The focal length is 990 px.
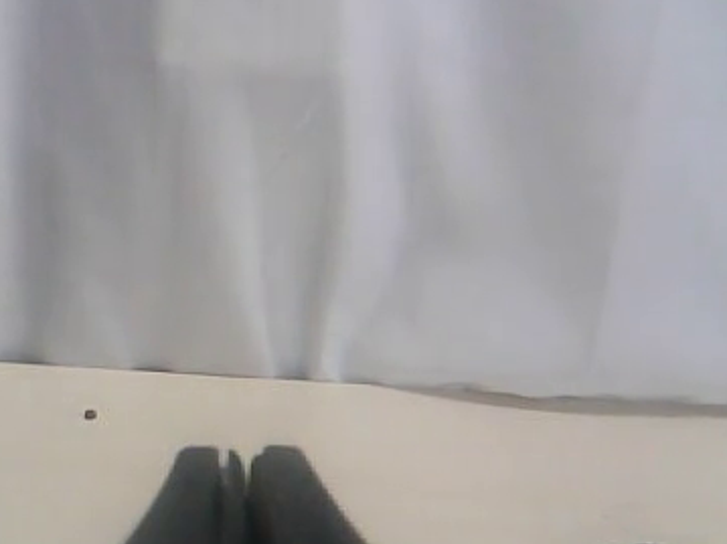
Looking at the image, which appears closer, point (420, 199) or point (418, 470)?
point (418, 470)

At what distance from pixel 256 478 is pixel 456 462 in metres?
0.533

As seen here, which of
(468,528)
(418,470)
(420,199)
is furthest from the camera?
(420,199)

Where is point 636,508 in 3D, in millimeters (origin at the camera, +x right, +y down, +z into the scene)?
(155, 136, 592)

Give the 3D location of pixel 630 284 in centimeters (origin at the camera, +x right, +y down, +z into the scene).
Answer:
(17.9, 0.9, 70.2)

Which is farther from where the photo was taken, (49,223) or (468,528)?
(49,223)

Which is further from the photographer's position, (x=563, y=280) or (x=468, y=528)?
(x=563, y=280)

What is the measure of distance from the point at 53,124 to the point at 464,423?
0.338m

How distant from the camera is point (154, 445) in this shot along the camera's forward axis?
24.08 inches

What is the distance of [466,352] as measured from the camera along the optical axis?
71.2cm

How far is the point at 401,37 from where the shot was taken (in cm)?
63.9

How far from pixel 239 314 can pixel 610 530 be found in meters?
0.280

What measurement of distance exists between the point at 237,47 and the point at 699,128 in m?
0.298

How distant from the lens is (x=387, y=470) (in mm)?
607

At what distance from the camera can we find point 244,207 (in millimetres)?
668

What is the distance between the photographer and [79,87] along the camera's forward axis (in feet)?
2.091

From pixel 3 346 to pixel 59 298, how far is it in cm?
5.9

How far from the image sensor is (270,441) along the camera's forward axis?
62.7cm

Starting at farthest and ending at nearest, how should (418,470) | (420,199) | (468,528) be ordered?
1. (420,199)
2. (418,470)
3. (468,528)

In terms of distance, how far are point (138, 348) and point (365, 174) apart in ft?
0.677

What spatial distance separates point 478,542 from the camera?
0.543 metres

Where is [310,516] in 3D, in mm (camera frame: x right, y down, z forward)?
(-5, 24, 96)

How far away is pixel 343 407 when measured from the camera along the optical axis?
682mm
